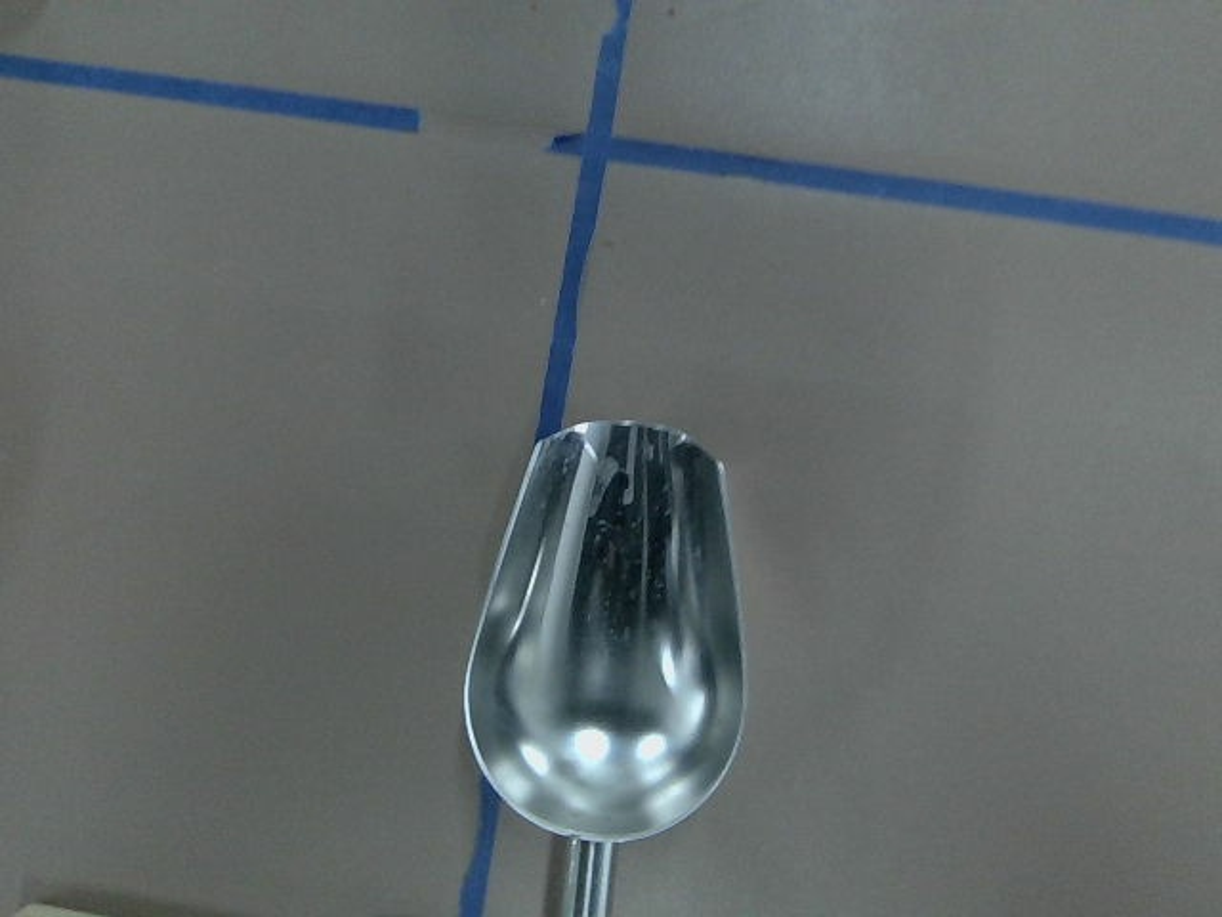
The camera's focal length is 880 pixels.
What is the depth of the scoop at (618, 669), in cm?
32.9
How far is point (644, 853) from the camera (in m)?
0.348
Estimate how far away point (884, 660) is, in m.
0.343
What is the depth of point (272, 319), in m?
0.357
